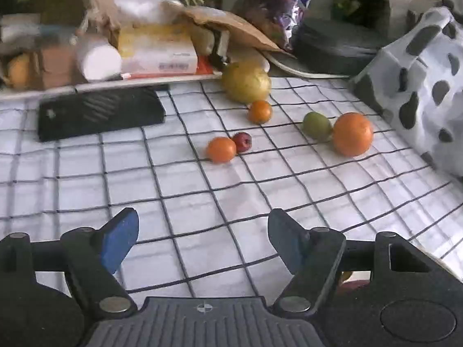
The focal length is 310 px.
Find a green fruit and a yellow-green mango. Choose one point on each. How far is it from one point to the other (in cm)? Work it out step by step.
Green fruit: pixel (317, 126), depth ~ 35.2 cm
Yellow-green mango: pixel (246, 82), depth ~ 36.6 cm
Gap across the image ~ 10.1 cm
Depth gap = 36.6 - 35.2 = 1.4 cm
Distance = sqrt(gap across the image**2 + depth gap**2) = sqrt(10.1**2 + 1.4**2) = 10.2 cm
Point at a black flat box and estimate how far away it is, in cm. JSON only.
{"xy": [100, 114], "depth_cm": 32.9}
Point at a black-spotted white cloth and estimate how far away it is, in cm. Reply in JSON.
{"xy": [460, 85], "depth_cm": 39.1}
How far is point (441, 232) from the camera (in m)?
0.259
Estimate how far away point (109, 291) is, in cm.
6.5
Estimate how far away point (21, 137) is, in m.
0.294
